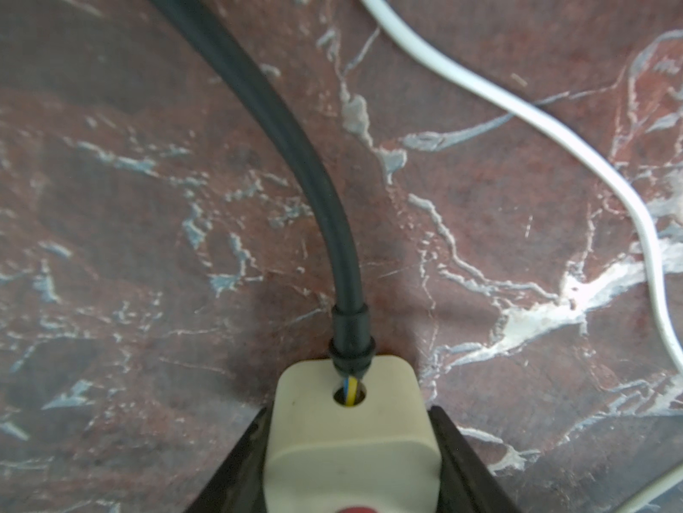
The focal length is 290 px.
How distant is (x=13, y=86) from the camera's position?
0.064m

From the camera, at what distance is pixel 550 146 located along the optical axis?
79mm

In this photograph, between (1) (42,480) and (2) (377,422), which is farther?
(1) (42,480)

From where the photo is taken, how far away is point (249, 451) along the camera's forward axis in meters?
0.074

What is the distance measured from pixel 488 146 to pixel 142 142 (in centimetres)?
8.8

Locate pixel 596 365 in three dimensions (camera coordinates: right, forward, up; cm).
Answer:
(9.9, 10.9, -4.0)

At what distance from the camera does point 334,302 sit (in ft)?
0.290

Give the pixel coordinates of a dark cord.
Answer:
[322,196]

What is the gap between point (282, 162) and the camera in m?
0.074

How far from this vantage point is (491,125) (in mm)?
76

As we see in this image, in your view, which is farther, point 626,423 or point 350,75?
point 626,423

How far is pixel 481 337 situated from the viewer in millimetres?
99

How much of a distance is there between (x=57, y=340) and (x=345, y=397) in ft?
0.273

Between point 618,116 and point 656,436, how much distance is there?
0.465 feet

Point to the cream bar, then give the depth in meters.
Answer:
(340, 431), 0.073 meters

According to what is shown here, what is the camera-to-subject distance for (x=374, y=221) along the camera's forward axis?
8.1cm

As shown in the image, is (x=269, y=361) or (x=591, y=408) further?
(x=591, y=408)

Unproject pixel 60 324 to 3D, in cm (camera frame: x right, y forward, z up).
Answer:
(-7.8, 8.3, -1.8)

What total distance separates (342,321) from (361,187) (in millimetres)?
34
